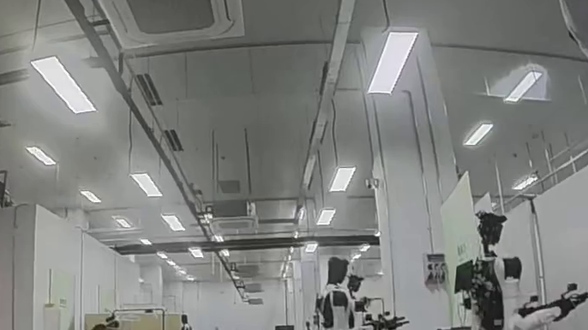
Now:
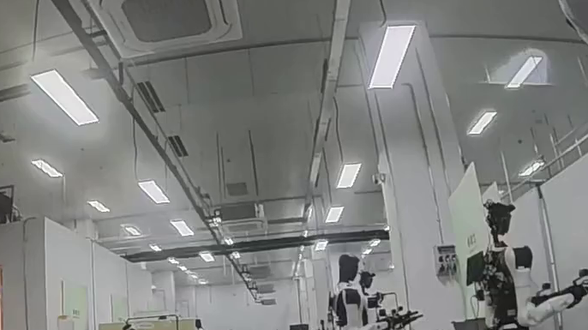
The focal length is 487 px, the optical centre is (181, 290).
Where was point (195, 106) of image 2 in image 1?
[192, 101]
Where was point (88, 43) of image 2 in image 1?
[90, 31]
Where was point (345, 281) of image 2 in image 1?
[333, 283]
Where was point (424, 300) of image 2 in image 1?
[411, 306]
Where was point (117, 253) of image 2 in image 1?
[107, 244]
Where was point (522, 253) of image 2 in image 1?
[512, 264]
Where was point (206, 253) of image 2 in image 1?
[195, 249]
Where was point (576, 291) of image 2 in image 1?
[563, 305]
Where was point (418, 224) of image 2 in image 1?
[409, 231]
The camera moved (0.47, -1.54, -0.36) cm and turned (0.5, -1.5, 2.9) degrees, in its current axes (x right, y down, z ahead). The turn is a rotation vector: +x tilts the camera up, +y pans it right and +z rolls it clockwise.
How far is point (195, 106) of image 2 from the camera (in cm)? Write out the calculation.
In image 1: (192, 101)
Lens distortion: too large to triangulate
Depth by eye: about 809.1 cm
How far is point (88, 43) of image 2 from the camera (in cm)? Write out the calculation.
In image 1: (90, 31)
Lens distortion: too large to triangulate
Depth by eye: about 418.5 cm
